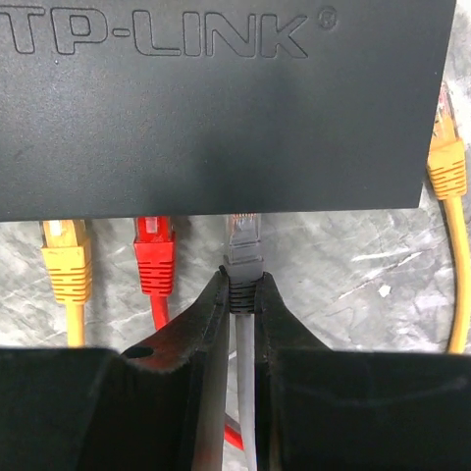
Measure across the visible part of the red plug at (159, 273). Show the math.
True size ≈ 1.2 cm
Edge pixels: (138, 273), (174, 273)
Size in the image = 174 - 138 = 36 px
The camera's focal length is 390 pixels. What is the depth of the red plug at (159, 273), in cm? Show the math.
Distance = focal length · true size / size in the image = 390 · 1.2 / 36 = 13.0 cm
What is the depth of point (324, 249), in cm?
15.6
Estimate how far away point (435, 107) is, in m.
0.112
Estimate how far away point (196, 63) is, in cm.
9.9
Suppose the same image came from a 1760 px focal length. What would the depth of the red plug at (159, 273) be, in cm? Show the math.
Distance = focal length · true size / size in the image = 1760 · 1.2 / 36 = 58.7 cm
